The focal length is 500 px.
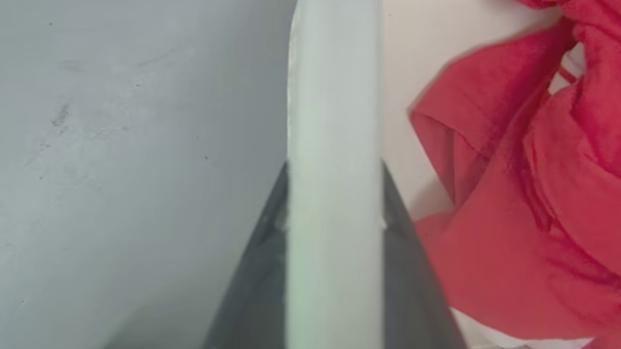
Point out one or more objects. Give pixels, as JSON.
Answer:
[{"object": "thin white plastic handle", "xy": [335, 35]}]

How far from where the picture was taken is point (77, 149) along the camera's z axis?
268 millimetres

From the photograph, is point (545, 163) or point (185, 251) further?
point (185, 251)

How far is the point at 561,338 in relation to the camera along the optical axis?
0.221 meters

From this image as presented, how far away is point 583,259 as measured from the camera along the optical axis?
0.212 m

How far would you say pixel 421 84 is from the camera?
0.801 ft

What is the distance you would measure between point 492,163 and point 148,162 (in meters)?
0.176

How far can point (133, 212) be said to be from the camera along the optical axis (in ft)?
0.910

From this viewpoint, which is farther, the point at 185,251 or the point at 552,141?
the point at 185,251

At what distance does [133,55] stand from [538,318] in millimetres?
233

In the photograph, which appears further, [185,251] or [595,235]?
[185,251]

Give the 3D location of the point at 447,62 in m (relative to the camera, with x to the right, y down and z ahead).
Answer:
(0.068, -0.056, 0.243)

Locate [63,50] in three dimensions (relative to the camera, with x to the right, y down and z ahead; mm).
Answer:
(-127, -64, 260)

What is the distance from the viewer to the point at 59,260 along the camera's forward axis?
277mm

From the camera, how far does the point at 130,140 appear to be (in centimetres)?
27.0

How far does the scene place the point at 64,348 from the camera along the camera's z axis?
286 mm

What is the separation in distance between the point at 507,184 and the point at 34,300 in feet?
0.815

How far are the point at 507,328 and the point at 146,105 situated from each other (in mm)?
207
